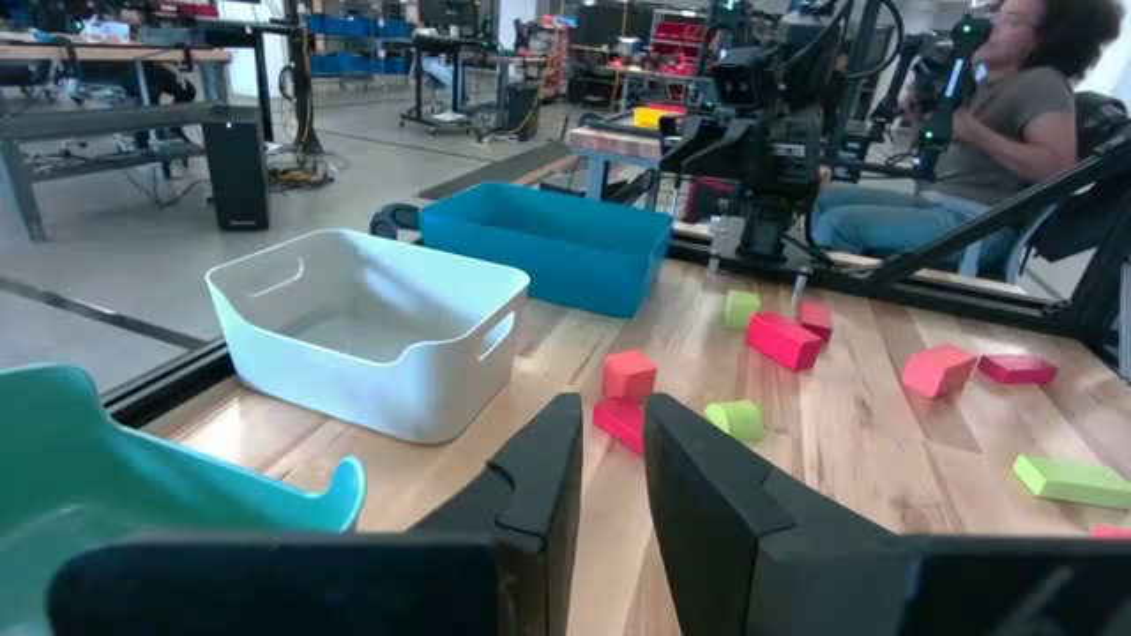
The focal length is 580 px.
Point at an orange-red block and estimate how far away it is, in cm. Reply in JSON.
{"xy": [937, 371], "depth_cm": 48.4}
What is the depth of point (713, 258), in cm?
72.5
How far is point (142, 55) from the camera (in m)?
2.816
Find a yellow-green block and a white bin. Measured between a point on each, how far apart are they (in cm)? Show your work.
Yellow-green block: pixel (1062, 479), depth ≈ 38.1 cm
White bin: pixel (371, 320), depth ≈ 49.8 cm
Gap across the image ≈ 51.5 cm
Depth gap = 49.8 - 38.1 = 11.7 cm
Straight-line distance = √(gap across the image² + depth gap²) = √(51.5² + 11.7²) = 52.8 cm
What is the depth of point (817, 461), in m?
0.395
